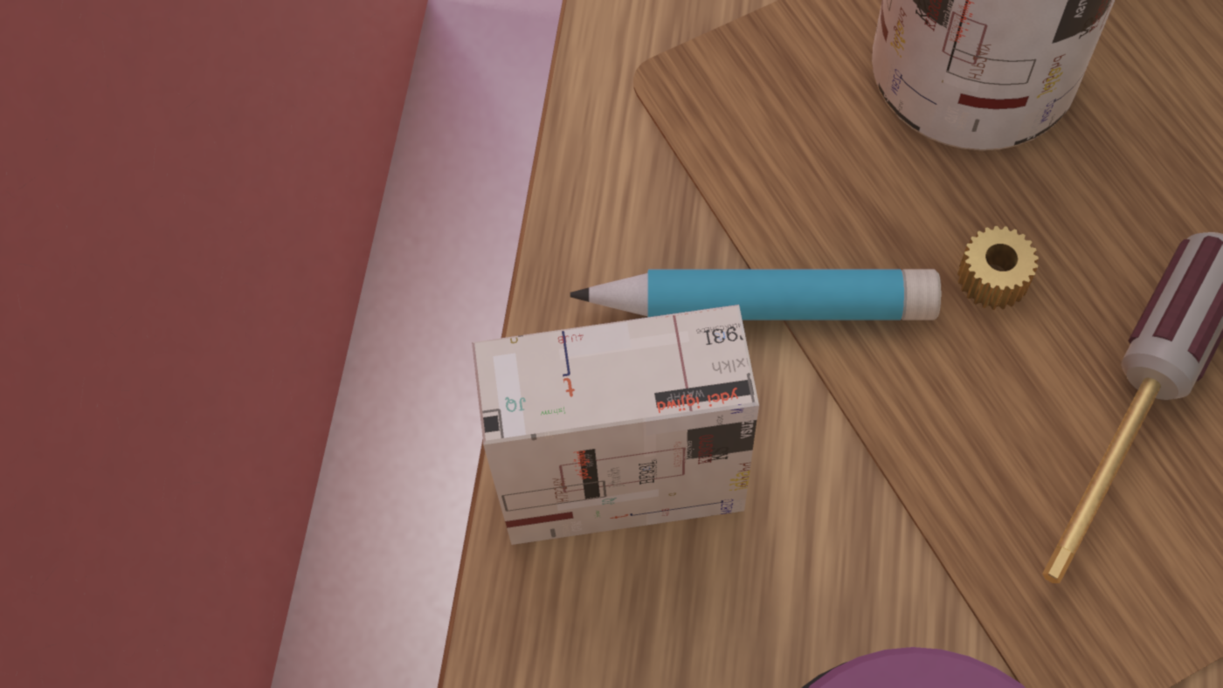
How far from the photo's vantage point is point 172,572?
87.9 centimetres

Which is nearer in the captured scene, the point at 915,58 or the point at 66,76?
the point at 915,58

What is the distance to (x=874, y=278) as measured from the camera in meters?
0.51

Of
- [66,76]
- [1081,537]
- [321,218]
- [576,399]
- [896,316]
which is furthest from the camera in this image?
[321,218]

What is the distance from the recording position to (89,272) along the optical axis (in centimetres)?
72.6

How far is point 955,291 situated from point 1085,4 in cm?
10.3

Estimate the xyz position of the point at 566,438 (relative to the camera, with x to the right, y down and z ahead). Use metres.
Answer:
(-0.012, 0.026, 0.417)

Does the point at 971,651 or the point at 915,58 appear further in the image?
the point at 915,58

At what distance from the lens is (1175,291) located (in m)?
0.49

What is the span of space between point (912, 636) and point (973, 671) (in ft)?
0.36

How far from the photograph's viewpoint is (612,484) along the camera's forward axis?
453 millimetres

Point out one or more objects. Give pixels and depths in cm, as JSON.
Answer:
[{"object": "gear", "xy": [1001, 255], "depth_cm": 51.9}, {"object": "screwdriver", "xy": [1158, 365], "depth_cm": 48.4}]

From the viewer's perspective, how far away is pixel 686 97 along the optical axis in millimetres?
559

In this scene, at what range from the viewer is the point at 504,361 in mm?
422

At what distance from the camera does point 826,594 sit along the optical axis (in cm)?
48.0

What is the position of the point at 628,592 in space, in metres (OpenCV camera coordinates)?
(0.005, 0.078, 0.482)

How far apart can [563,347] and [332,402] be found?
792 millimetres

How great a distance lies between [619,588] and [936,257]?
159 mm
